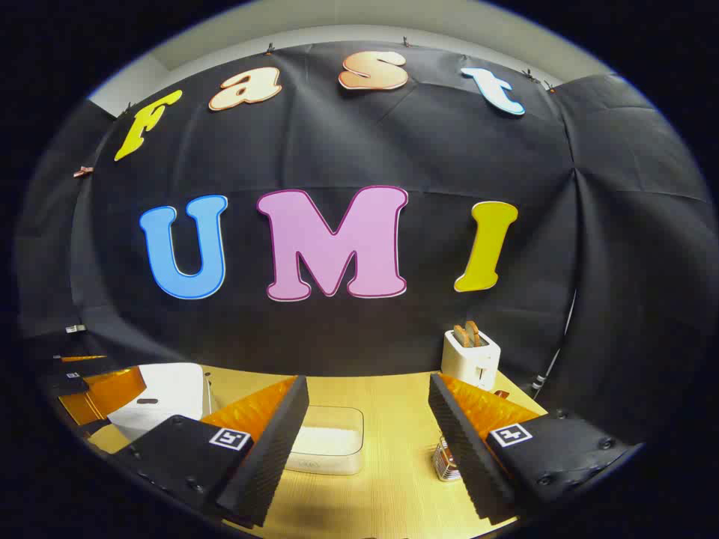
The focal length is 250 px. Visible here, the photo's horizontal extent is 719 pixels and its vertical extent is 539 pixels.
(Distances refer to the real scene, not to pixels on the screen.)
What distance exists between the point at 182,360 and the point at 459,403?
0.957 m

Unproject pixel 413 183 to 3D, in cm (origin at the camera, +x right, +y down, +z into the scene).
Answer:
(13.0, -24.0, 54.1)

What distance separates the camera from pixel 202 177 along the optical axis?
19.14 inches

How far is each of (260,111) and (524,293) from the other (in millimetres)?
973

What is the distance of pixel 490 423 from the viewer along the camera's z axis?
0.234 ft

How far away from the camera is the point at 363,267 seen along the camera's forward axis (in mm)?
582

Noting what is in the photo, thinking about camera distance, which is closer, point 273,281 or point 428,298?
point 273,281

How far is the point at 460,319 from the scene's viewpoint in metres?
0.675

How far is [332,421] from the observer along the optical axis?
413 mm

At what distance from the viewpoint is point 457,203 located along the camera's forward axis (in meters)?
0.562

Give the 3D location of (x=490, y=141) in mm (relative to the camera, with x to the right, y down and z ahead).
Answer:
(369, -418, 515)

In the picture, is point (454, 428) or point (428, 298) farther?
point (428, 298)

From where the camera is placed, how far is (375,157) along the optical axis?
1.701ft

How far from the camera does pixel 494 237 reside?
596 mm

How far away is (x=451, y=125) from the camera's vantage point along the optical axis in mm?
502

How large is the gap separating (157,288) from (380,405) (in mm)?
770

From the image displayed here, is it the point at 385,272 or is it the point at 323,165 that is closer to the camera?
the point at 323,165

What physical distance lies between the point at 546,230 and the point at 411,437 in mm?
764

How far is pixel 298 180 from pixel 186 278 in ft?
1.421

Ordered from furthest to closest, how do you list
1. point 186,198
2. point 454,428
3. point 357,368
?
point 357,368 > point 186,198 > point 454,428

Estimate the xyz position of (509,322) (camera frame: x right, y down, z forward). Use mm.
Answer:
(493, 193, 659)

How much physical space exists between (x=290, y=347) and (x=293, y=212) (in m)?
0.433

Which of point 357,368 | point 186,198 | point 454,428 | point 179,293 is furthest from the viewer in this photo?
point 357,368
